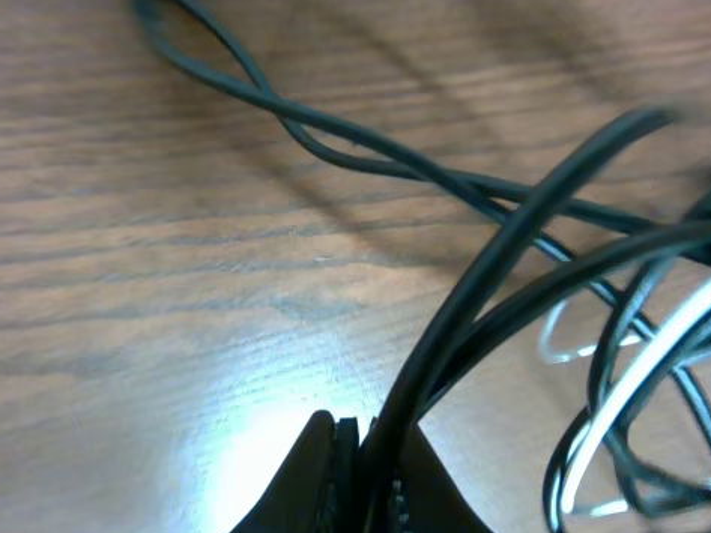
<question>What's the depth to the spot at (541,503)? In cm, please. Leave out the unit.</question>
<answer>23.5</answer>
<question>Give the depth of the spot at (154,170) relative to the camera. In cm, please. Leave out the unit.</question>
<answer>18.7</answer>
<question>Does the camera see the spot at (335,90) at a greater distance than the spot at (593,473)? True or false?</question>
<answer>false</answer>
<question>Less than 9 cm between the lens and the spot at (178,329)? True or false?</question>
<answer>false</answer>
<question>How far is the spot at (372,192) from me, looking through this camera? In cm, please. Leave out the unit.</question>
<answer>20.5</answer>
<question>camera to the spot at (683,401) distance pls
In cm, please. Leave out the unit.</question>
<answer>24.9</answer>
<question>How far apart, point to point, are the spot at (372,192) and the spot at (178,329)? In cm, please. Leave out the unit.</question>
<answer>9.6</answer>
